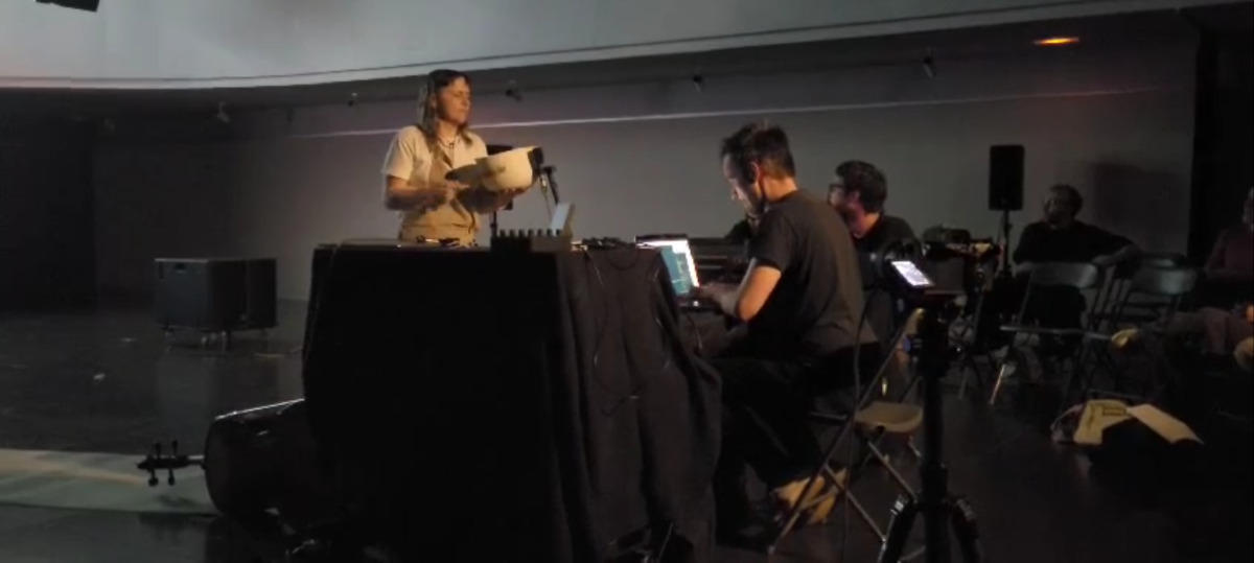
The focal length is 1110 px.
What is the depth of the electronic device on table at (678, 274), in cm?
354.3
